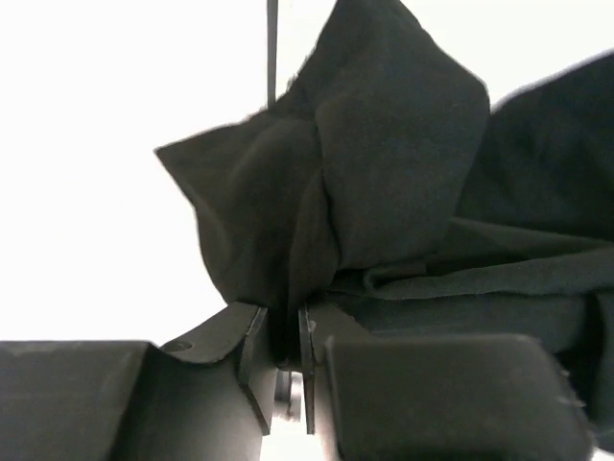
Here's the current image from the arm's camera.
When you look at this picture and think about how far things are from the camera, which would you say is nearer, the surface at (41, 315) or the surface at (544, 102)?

the surface at (544, 102)

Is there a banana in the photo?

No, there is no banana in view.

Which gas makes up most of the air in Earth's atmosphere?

Nitrogen

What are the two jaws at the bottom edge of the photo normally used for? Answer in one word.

Gripping

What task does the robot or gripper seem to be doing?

Handling a dark cloth

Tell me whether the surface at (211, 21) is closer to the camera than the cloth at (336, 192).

no

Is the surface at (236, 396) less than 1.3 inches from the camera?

no

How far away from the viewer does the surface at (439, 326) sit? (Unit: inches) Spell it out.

seven inches

